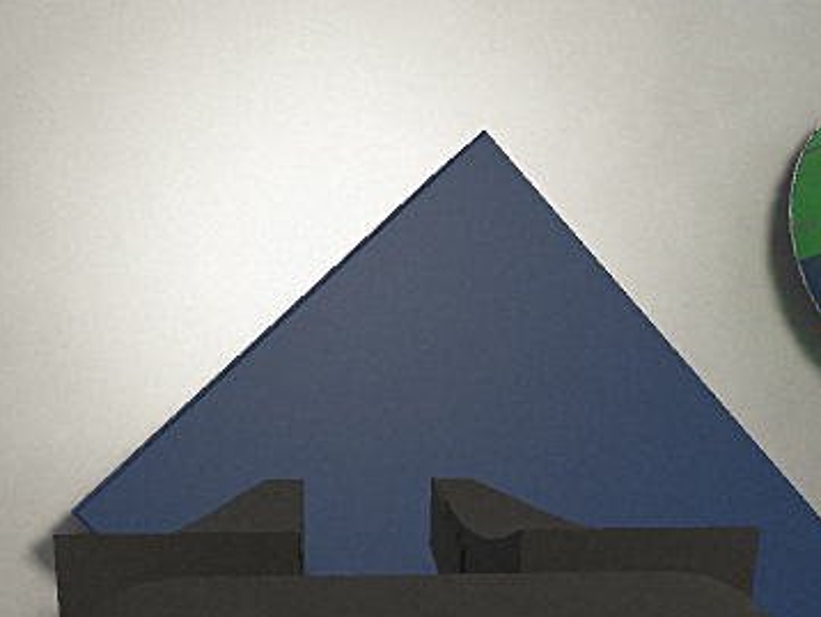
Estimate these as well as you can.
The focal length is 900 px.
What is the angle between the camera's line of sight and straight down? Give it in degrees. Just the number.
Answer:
25
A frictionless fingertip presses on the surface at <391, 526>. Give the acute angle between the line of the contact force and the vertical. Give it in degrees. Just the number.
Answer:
0
